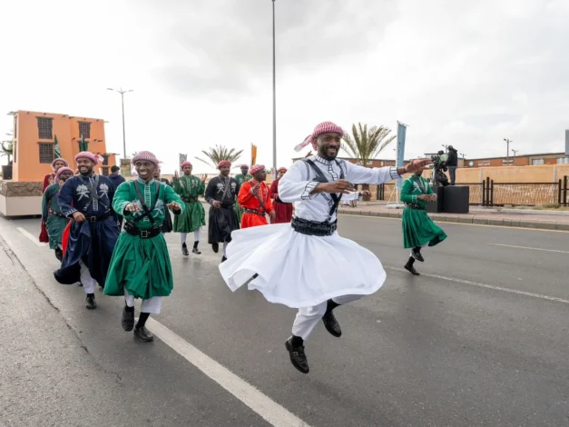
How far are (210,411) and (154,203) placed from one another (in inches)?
88.6

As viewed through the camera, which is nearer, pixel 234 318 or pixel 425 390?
pixel 425 390

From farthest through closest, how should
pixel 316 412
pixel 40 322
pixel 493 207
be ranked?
1. pixel 493 207
2. pixel 40 322
3. pixel 316 412

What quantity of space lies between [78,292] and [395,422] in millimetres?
4993

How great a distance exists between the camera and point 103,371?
3.55 meters

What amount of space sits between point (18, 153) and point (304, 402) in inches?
932

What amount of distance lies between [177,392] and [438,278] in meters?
4.72

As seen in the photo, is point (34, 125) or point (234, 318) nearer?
point (234, 318)

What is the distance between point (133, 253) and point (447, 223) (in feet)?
43.2

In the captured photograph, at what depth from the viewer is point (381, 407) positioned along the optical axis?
2.93 meters

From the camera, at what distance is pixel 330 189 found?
3230 millimetres

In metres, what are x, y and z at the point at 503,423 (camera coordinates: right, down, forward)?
(1.34, 1.29, 2.72)

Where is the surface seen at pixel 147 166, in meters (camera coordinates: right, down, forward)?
(-1.38, -0.47, 4.47)

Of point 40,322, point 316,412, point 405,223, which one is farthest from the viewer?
point 405,223

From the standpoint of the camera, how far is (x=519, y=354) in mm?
3778

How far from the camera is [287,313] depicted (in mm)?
5004

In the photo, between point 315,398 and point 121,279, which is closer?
point 315,398

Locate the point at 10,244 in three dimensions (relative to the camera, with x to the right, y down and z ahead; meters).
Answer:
(-6.67, 0.76, 10.78)

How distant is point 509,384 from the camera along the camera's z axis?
127 inches

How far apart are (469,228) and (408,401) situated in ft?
38.2

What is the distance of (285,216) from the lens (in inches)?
325

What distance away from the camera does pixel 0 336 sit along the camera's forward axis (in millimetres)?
4382

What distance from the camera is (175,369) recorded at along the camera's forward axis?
3.55m
